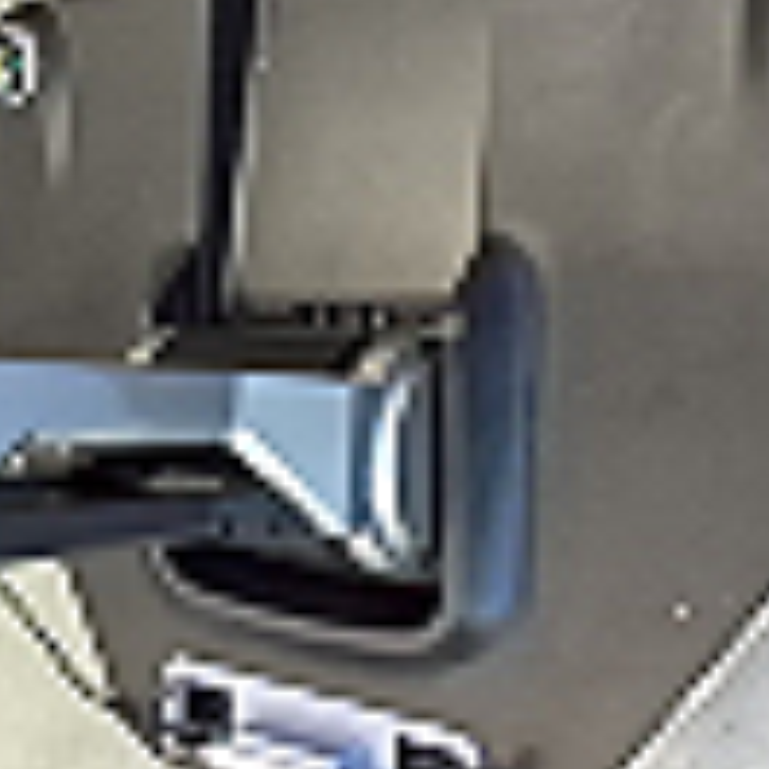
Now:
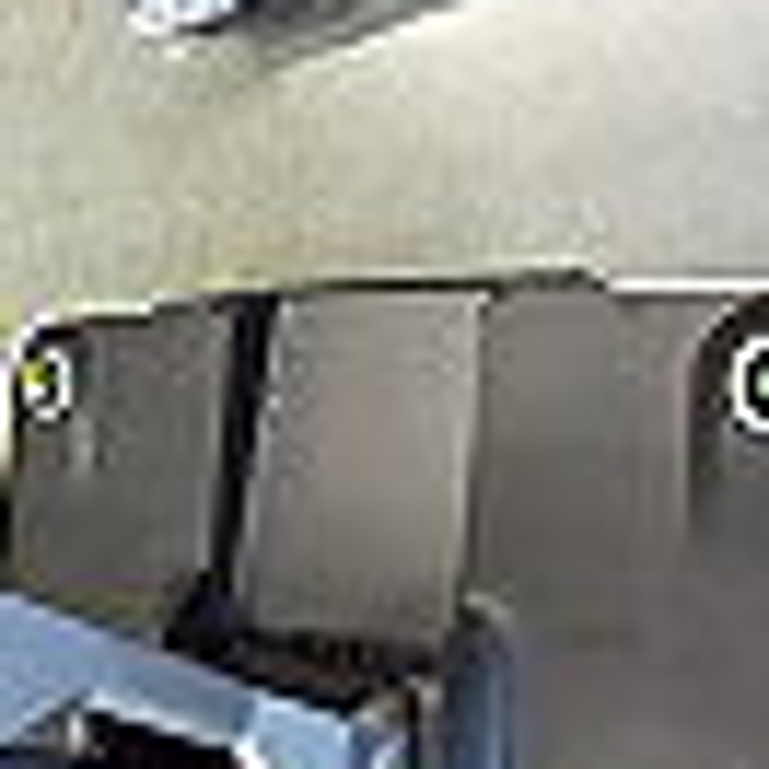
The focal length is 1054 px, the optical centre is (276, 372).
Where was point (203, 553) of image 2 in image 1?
[193, 227]
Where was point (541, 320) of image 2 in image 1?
out of view
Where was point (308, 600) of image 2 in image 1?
[312, 268]
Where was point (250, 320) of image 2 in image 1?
out of view
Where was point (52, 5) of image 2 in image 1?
out of view
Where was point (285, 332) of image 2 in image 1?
out of view
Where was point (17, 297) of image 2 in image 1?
out of view
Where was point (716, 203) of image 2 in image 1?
out of view
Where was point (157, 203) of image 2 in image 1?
out of view
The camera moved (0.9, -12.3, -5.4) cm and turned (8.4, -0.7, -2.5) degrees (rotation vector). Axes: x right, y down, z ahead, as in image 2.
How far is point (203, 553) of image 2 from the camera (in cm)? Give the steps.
Match in image 1: (193, 227)
Lens distortion: small
Corrected for the turn = (193, 227) rotated by (-8.4, 0.7, 2.5) degrees = (210, 379)
Shift in y = 379 − 553 = -174 px
Pixels from centre = 379 − 372 = 7 px
Depth = (focal length × move down − pixels from centre × move ahead) / shift = (1054 × (-12.3) − 7 × (-5.4)) / (-174) = (-12964.2 − (-37.8)) / (-174) = -12926.4 / (-174) = 74.3 cm
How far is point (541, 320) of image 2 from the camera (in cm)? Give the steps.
Match in image 1: out of view, so can't triangulate
Estimated depth ≈ 60.7 cm
